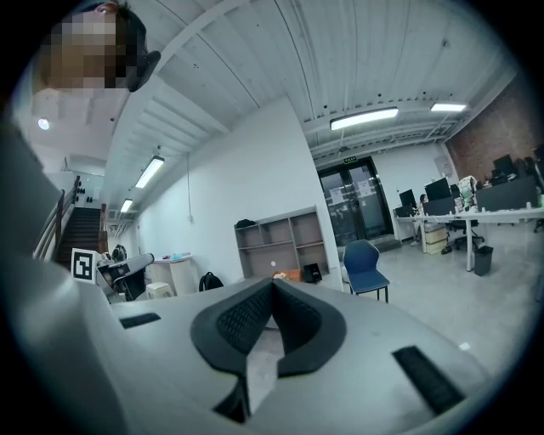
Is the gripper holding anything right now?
No, the gripper doesn't appear to be holding any object.
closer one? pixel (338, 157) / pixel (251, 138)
Pixel (251, 138)
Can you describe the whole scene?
This is a wide, fisheye view of an office-like room with white walls, a ribbed white ceiling and long ceiling lights. A low shelf unit and a blue chair stand near the middle, with a dark-framed glass door behind them and desks with monitors on the right. There is a staircase on the left, and part of a person with a blurred-out face is at the top left.
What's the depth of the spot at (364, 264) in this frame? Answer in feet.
4.3 feet
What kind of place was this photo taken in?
It was taken indoors, in what looks like an open office with a smooth, pale floor.
